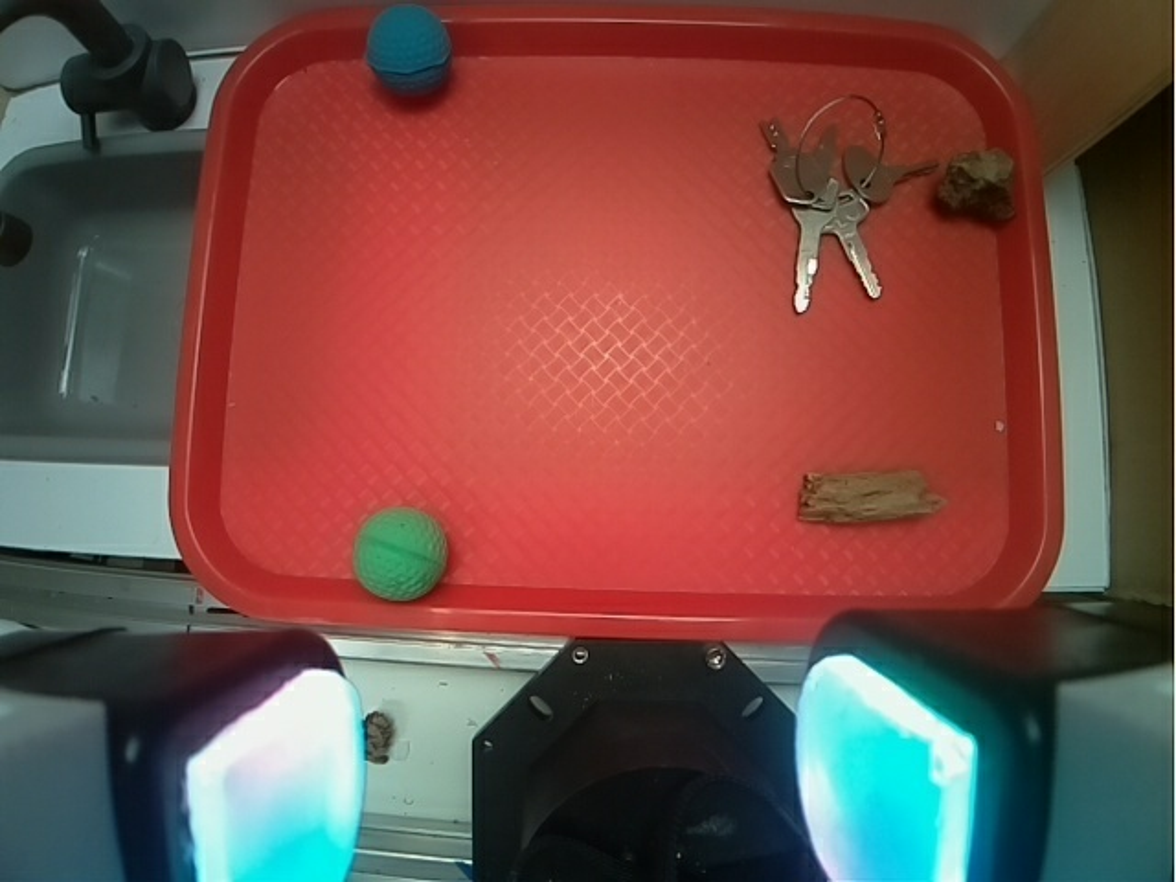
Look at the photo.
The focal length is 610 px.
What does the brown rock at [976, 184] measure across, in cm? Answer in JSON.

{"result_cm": 3.4}

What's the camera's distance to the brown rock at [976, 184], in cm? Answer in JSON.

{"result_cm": 26.5}

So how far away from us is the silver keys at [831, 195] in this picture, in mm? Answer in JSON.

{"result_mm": 291}

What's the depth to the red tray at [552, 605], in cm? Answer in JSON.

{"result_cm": 27.4}

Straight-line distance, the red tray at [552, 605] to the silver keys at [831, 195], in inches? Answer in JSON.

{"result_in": 9.4}

